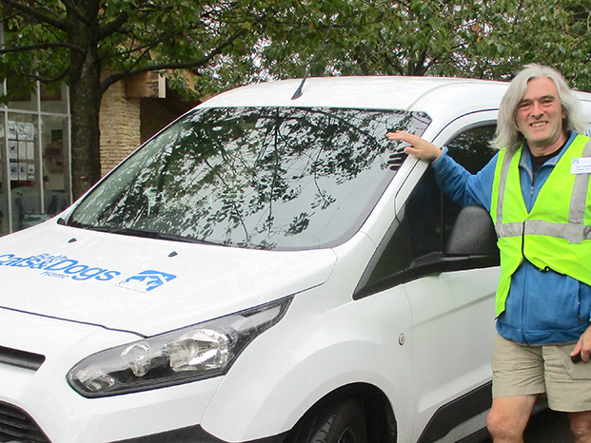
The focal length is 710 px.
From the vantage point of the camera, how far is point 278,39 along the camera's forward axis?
7.22 metres

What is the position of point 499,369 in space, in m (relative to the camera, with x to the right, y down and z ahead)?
(0.79, 0.58, 2.75)

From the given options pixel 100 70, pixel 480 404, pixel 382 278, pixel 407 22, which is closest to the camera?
pixel 382 278

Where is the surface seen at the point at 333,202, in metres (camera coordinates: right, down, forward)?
(0.16, -0.08, 2.92)

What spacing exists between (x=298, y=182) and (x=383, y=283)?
612 mm

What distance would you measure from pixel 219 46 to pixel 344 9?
158cm

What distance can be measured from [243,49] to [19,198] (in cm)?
640

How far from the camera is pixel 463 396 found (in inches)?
124

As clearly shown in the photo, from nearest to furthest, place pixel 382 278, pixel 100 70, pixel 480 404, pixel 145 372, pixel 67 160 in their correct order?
pixel 145 372, pixel 382 278, pixel 480 404, pixel 100 70, pixel 67 160

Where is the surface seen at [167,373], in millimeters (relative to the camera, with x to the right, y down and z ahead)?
(-402, 475, 2244)

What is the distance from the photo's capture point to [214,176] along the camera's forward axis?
10.8ft

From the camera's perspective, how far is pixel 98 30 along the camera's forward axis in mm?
6313

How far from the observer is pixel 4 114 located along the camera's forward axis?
38.0 ft

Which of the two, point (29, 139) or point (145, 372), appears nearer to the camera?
point (145, 372)

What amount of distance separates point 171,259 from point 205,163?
0.81m

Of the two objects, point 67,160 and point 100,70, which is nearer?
point 100,70

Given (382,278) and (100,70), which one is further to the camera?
(100,70)

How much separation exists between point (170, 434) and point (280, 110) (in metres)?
1.80

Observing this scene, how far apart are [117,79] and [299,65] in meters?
2.96

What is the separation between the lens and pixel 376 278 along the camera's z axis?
2736mm

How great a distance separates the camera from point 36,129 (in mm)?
12350

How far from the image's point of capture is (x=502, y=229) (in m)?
2.75

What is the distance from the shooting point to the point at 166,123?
18.1 m
